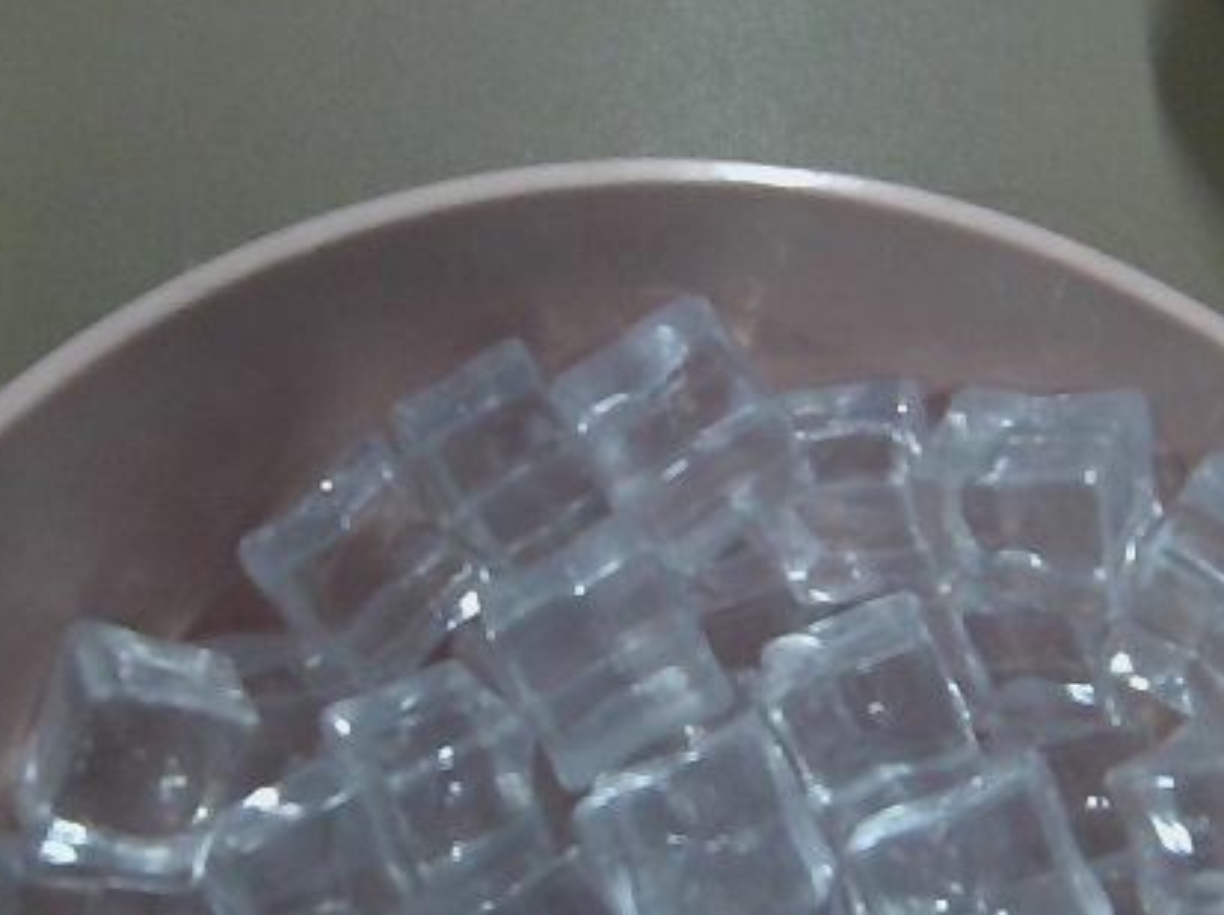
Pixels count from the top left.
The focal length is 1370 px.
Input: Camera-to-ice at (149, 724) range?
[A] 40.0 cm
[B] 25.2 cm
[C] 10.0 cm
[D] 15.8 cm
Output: [D]
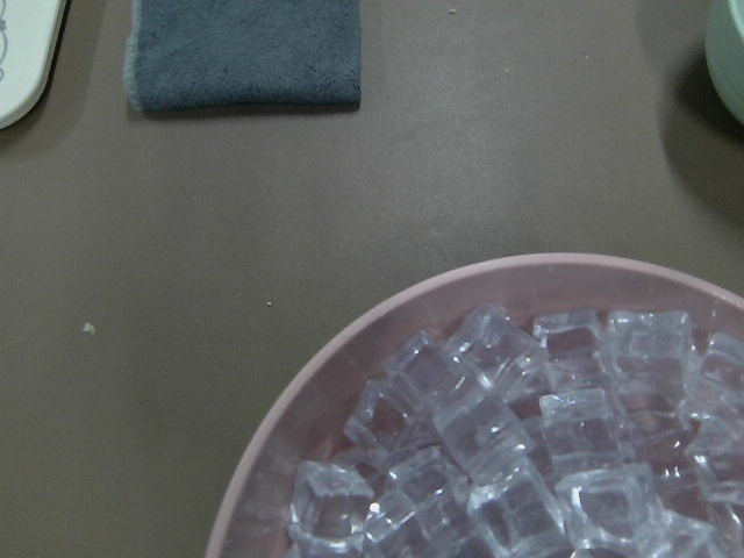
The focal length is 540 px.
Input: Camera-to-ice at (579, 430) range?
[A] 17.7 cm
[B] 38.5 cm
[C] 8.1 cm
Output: [A]
